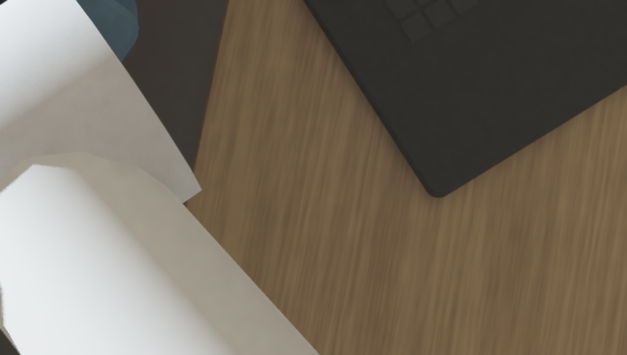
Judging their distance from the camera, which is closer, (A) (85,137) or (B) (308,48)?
(A) (85,137)

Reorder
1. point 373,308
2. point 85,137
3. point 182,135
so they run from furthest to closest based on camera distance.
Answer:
point 182,135
point 373,308
point 85,137

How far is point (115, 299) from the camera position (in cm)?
36.6

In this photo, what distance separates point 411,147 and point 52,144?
1.924 ft

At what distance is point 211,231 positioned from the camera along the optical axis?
0.964m

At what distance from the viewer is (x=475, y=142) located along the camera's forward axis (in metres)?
0.964

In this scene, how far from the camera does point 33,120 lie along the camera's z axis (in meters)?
0.392

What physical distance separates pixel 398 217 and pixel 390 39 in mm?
122

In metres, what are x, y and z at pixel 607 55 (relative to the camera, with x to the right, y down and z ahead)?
(0.200, -0.083, 0.976)

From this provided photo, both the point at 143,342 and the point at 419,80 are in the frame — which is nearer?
the point at 143,342

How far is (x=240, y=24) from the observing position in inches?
39.07

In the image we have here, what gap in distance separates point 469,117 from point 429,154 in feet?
0.124

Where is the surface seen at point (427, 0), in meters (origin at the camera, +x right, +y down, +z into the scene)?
(0.078, -0.121, 0.983)

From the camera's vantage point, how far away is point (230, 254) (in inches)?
37.81

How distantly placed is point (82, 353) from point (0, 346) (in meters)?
0.500

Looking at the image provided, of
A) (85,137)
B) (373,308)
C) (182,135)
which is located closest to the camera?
(85,137)

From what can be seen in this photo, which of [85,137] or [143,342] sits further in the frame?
[85,137]

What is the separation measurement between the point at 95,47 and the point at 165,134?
0.101 feet

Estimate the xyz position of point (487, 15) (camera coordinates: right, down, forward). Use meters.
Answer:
(0.119, -0.111, 0.982)

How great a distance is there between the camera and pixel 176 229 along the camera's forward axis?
1.262 feet

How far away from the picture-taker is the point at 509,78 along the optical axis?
3.192 feet

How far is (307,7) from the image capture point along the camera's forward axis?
3.256ft

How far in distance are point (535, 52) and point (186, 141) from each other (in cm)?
63.7
